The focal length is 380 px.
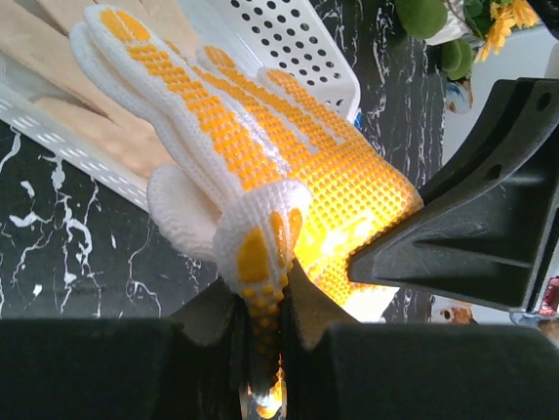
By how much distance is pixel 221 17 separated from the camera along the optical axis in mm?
346

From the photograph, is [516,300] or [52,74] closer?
[516,300]

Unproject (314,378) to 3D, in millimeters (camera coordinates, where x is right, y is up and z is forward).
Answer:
(4, -20, 44)

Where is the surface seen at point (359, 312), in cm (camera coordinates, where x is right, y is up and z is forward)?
(4.1, -5.2, 19.8)

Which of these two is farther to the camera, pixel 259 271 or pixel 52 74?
pixel 52 74

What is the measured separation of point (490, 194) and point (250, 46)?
279 mm

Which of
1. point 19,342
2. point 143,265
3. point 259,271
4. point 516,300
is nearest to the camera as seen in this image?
point 19,342

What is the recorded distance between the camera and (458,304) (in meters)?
0.790

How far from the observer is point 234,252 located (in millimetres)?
96

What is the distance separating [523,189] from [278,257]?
126 millimetres

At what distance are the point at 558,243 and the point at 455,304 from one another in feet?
2.315

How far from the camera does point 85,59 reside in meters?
0.124

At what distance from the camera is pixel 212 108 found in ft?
0.421

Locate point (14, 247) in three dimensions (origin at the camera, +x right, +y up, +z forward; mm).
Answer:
(-171, -24, 239)

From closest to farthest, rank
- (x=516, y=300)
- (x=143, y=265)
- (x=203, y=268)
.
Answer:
(x=516, y=300) → (x=143, y=265) → (x=203, y=268)

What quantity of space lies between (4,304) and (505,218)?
29.0 cm

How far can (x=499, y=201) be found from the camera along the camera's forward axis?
0.169 metres

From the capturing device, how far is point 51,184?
0.831 ft

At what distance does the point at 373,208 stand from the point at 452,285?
57mm

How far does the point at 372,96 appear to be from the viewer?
1.815 feet

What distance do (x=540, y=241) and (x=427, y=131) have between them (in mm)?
588

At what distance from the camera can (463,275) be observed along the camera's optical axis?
0.185 meters

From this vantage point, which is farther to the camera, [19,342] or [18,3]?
[18,3]
